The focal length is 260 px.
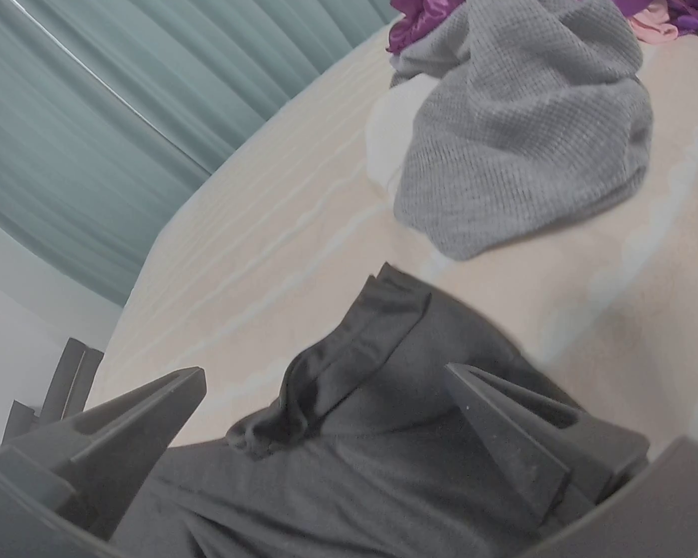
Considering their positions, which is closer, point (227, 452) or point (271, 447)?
point (271, 447)

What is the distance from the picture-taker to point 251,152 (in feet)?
2.229

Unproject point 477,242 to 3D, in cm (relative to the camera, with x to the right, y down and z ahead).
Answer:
(6.7, -1.7, 12.7)

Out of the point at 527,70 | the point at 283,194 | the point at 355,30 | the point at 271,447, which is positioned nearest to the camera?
the point at 527,70

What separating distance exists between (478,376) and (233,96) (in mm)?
1373

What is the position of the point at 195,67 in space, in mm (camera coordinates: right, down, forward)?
(-679, -944, 808)

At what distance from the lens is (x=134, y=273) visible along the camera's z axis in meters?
1.574

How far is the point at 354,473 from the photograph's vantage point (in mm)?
115

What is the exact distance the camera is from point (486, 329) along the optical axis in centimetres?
11.7

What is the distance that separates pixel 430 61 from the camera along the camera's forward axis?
0.568 ft

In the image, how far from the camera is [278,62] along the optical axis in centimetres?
89.8

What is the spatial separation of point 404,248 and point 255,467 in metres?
0.176

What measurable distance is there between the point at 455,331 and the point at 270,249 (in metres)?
0.222

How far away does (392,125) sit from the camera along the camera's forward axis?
0.650 ft

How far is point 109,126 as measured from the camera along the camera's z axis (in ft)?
2.760

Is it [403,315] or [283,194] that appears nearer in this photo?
[403,315]

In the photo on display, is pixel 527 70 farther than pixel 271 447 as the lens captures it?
No

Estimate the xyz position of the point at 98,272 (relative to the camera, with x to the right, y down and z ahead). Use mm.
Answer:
(-1943, 14, 1478)

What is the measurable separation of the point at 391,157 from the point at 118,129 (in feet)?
5.006

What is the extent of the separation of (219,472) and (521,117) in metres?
0.286

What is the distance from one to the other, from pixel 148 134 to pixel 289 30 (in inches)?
34.28

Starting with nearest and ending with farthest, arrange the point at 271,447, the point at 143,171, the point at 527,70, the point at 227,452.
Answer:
the point at 527,70 < the point at 271,447 < the point at 227,452 < the point at 143,171

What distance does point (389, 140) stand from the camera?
7.82 inches
